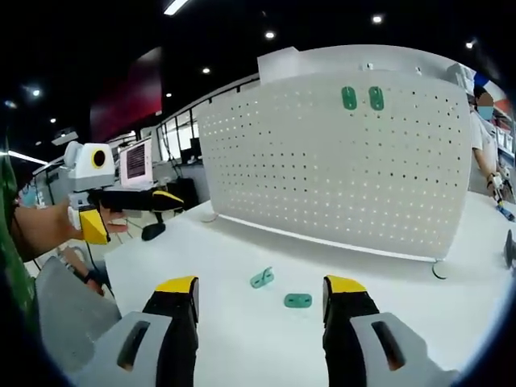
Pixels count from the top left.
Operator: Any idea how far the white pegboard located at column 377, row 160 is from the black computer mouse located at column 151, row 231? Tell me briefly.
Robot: Around 25 inches.
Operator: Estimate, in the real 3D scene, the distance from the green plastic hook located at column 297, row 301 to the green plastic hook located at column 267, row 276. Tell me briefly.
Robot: I'd say 3 inches.
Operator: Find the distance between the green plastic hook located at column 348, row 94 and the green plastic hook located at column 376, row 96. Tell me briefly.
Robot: Roughly 2 inches.
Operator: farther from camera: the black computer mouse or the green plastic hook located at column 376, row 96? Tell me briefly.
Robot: That would be the black computer mouse.
